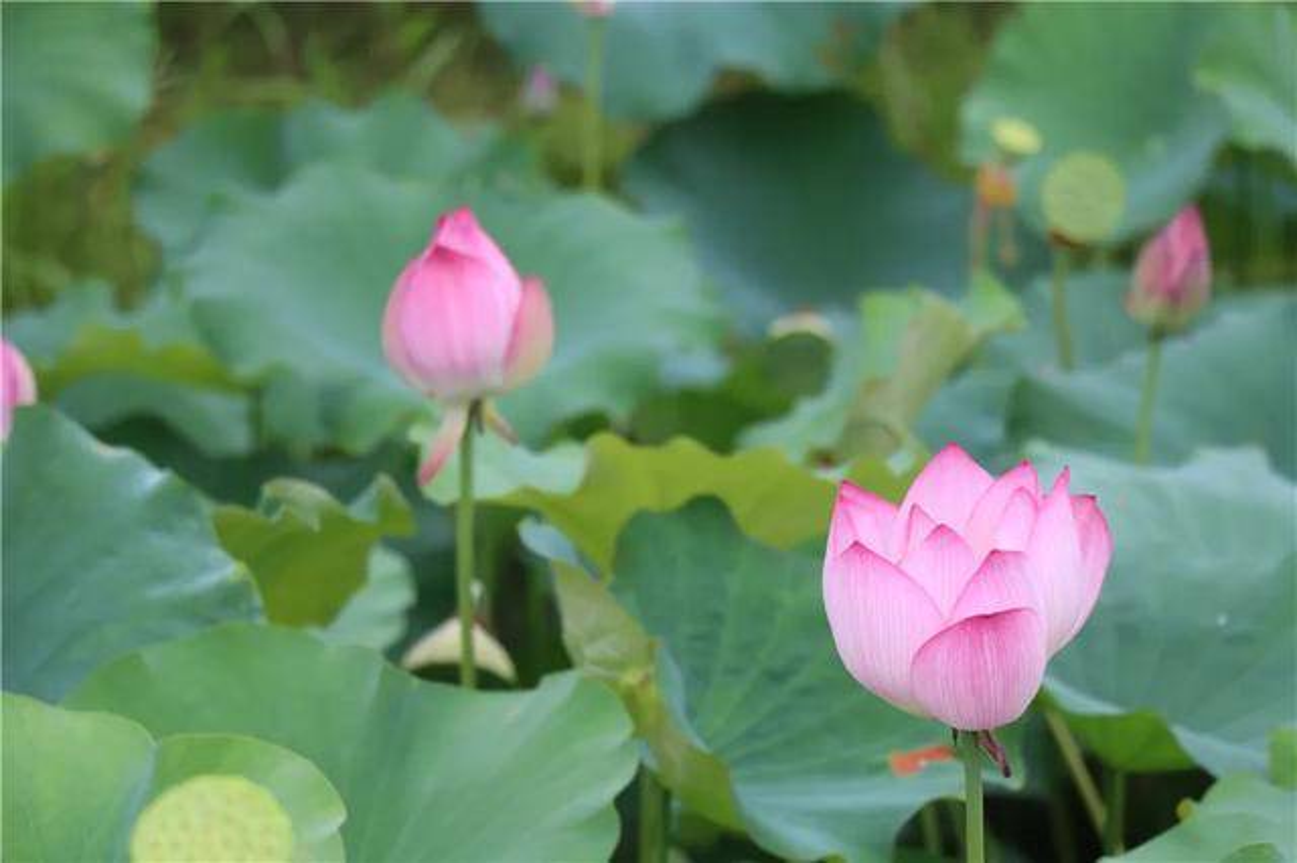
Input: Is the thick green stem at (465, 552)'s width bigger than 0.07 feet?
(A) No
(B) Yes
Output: A
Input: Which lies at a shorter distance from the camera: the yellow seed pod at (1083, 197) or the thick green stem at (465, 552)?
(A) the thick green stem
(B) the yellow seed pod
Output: A
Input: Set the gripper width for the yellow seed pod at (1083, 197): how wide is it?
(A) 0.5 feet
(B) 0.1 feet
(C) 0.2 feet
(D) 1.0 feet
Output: C
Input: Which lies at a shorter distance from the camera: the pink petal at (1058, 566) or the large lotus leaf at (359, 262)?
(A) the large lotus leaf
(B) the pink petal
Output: B
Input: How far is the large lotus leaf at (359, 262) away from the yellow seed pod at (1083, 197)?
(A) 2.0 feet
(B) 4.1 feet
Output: A
